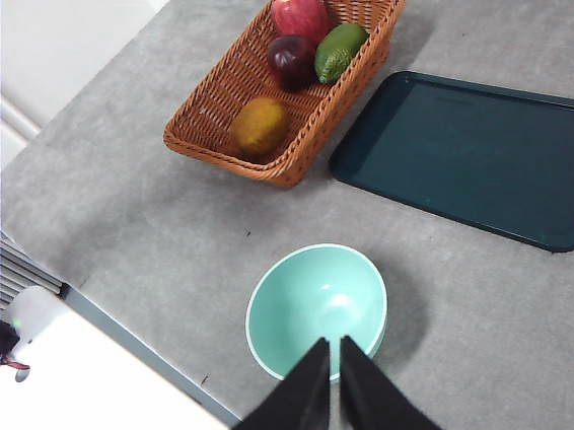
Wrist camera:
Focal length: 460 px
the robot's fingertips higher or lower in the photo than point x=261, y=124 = lower
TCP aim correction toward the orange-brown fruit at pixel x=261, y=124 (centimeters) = left: 7.8, then up: 1.1
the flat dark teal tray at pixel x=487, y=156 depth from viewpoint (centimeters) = 44.8
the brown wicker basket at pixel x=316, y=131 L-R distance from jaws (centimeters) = left: 1.6
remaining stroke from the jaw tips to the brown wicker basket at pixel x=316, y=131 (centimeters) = 37.4
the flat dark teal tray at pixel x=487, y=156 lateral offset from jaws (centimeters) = right: 15.1
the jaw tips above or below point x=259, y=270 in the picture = below
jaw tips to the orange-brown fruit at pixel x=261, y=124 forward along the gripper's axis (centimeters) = 40.7
